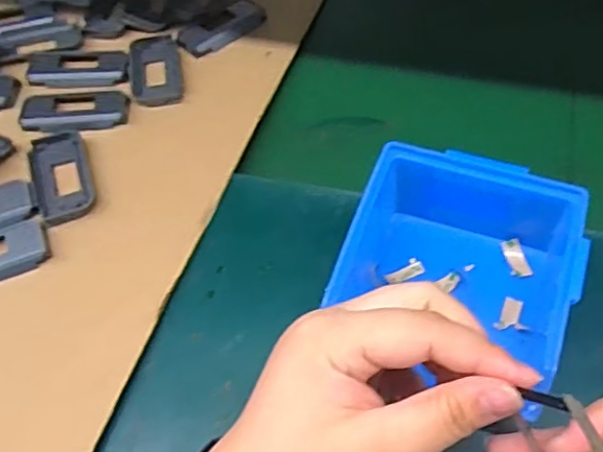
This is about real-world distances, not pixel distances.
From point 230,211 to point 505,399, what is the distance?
0.256 m

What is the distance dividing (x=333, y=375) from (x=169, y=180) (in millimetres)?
253

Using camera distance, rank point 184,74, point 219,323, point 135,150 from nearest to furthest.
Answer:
1. point 219,323
2. point 135,150
3. point 184,74

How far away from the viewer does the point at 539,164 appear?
0.442 metres

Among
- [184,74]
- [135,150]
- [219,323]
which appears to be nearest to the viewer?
[219,323]

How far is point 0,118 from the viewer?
1.576 ft

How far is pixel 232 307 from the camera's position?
39.1cm

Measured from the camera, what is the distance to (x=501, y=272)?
0.376 metres

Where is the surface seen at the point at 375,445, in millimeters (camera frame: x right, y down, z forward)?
(27, 79, 215)

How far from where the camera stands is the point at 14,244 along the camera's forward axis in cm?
41.5

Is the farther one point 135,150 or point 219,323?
point 135,150

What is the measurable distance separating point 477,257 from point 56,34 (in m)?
0.378

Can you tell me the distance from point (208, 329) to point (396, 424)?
0.189 meters

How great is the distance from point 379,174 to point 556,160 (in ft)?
0.550

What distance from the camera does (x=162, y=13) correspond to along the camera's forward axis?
0.549 metres

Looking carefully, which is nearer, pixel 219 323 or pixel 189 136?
pixel 219 323

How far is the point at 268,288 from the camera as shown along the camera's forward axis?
39.5cm

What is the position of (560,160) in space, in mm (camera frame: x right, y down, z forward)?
(193, -48, 442)

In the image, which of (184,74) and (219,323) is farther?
(184,74)

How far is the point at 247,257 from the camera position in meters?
0.406

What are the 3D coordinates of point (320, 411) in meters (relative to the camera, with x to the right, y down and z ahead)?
(0.008, 0.068, 0.220)

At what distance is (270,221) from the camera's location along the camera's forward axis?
419 mm

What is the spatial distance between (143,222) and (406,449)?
260 millimetres
